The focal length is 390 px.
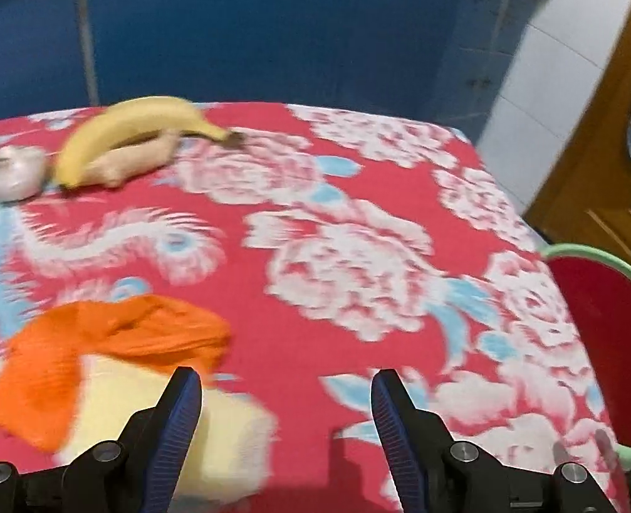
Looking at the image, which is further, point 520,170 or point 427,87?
point 520,170

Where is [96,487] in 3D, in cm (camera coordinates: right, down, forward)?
(-4.4, 4.6, 5.8)

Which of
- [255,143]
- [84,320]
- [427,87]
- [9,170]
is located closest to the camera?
[84,320]

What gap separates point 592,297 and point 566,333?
0.657ft

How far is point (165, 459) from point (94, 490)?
0.022 m

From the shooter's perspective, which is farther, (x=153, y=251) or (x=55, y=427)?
(x=153, y=251)

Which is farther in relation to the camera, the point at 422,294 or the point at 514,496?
the point at 422,294

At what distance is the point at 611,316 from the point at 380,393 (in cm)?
43.9

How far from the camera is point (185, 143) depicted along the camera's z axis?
0.315 m

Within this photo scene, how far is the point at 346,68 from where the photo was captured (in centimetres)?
69.9

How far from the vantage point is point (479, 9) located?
2.564ft

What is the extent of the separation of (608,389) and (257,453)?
0.478 m

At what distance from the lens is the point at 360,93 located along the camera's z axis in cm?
77.6

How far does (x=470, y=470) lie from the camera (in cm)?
6.9

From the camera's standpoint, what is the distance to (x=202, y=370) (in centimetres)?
17.6

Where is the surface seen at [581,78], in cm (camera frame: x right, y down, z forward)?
(84.8, -56.9, 91.1)

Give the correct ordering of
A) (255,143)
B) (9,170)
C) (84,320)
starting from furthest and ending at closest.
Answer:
(255,143) → (9,170) → (84,320)

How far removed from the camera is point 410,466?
0.253 ft

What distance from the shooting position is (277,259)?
246 mm

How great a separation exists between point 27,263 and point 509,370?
32.7 cm

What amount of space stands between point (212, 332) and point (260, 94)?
0.544 meters

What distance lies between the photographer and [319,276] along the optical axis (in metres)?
0.244

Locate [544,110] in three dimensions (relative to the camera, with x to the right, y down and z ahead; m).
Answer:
(0.776, -0.496, 1.074)
